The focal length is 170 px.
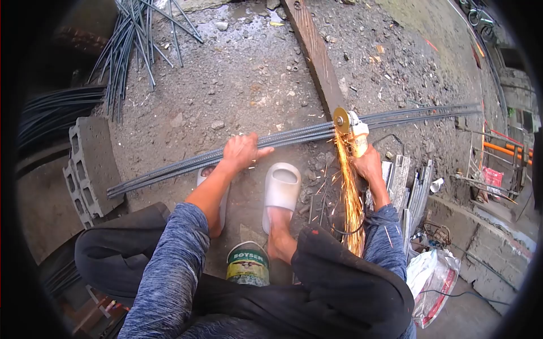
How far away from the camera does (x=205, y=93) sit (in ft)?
1.72

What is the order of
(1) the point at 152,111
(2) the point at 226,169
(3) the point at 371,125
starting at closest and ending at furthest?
(2) the point at 226,169 < (1) the point at 152,111 < (3) the point at 371,125

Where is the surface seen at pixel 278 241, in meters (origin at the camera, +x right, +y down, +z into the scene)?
(-0.008, 0.216, 0.494)

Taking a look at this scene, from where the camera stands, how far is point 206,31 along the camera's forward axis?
45.4 centimetres

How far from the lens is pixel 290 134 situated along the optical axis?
55.8cm

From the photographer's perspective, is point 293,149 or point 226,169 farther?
point 293,149

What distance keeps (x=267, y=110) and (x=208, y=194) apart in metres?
0.36

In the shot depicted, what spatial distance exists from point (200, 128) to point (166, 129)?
145 mm

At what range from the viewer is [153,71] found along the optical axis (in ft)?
1.48

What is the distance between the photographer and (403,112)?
655mm

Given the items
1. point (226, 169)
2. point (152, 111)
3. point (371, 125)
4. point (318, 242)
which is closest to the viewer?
point (318, 242)

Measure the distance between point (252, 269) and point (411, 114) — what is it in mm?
991

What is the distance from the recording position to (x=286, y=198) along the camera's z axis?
22.91 inches

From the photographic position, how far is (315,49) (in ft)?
1.58

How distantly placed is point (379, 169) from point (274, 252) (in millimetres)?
418

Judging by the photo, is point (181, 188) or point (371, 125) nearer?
point (181, 188)

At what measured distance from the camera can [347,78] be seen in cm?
58.7

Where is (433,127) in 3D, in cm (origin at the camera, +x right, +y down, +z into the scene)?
(88.2, -24.9, 69.1)

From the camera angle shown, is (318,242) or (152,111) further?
(152,111)

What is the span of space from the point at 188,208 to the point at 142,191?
1.593 ft

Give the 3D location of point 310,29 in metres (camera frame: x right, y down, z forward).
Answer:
(0.106, -0.500, 0.458)

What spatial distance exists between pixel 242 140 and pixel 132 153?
1.619ft

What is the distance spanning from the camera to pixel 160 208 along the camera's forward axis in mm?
322
